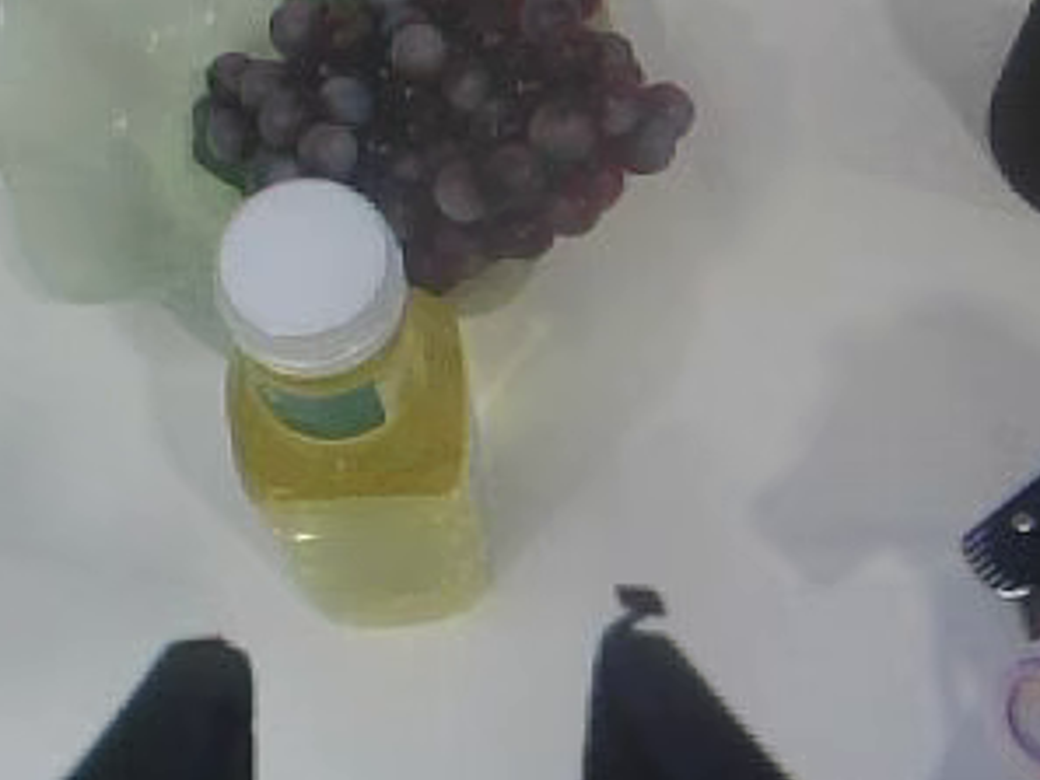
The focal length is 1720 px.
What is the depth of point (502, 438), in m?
0.562
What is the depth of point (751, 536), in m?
0.539
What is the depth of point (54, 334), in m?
0.597
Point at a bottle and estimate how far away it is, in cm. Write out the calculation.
Pixel: (351, 396)
Edge pixels: (228, 413), (468, 389)
Apparent size = √((468 - 228)² + (413 - 389)²) = 241 px
Actual size ≈ 6.0 cm
Depth = focal length × actual size / apparent size = 1720 × 6.0 / 241 = 42.8 cm
